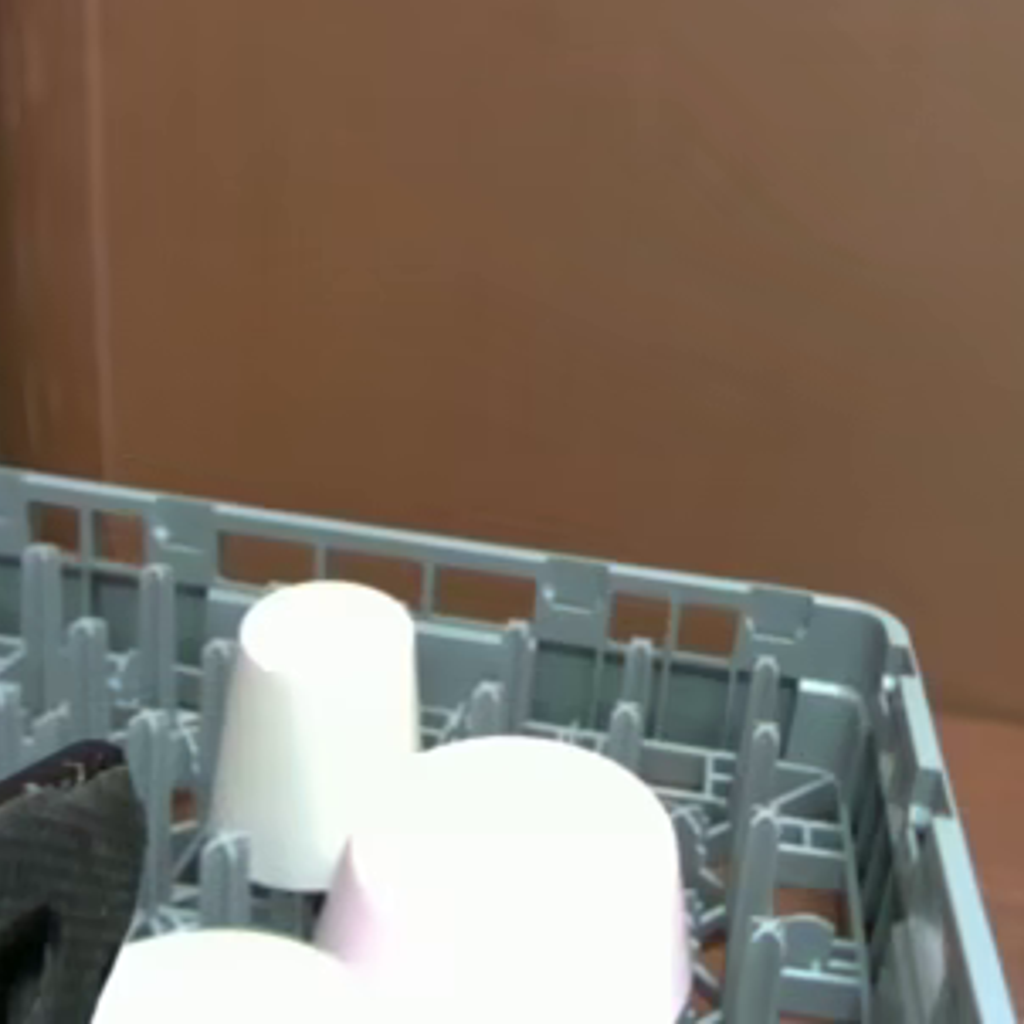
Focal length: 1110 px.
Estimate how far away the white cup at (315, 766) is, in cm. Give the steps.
True span ≈ 10.3 cm
Opposite edges: (297, 891), (343, 586)
Apparent span = √((343 − 297)² + (891 − 586)²) = 308 px
Depth = focal length × true span ÷ apparent span = 1110 × 10.3 ÷ 308 = 37.1 cm
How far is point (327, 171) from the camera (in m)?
0.621
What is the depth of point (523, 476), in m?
0.647
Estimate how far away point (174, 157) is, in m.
0.636
